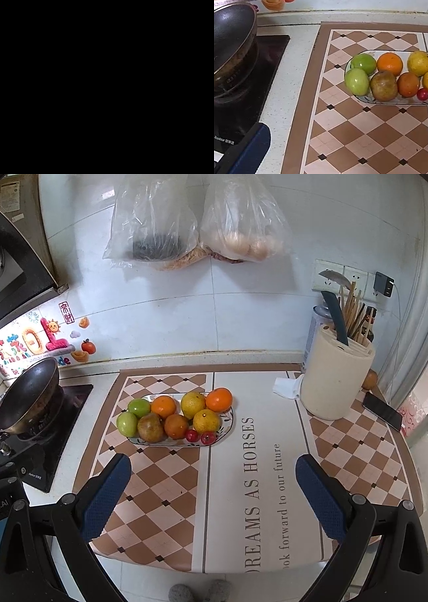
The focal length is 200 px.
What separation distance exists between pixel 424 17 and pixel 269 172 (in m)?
0.605

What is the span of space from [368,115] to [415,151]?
0.436 feet

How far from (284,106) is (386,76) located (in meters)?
0.255

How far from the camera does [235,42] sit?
545 millimetres

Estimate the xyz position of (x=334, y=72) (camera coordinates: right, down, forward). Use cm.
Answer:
(3.5, -3.8, 50.8)

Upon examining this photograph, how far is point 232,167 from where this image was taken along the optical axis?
0.079 meters

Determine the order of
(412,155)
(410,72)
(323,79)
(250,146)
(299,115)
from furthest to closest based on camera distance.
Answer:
(323,79) > (299,115) > (410,72) > (412,155) > (250,146)

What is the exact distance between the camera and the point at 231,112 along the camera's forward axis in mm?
492

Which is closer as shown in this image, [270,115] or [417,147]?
[417,147]

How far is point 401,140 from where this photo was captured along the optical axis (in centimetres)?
38.0

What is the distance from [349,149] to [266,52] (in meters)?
0.381

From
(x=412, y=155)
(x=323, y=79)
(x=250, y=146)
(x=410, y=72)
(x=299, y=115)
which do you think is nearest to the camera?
(x=250, y=146)

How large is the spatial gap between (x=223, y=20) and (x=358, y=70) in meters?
0.451

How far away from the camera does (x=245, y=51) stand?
0.423 metres

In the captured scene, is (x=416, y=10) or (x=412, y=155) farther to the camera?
(x=416, y=10)

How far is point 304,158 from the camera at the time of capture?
40.0cm

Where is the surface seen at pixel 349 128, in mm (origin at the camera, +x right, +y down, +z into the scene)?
(60, 92, 419)

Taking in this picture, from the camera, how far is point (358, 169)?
1.202ft

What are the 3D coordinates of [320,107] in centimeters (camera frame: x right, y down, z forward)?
(-0.1, 4.7, 46.0)

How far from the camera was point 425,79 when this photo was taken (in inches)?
15.58

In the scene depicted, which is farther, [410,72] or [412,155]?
[410,72]

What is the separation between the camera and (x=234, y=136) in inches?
17.72

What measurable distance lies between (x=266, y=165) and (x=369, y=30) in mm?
474
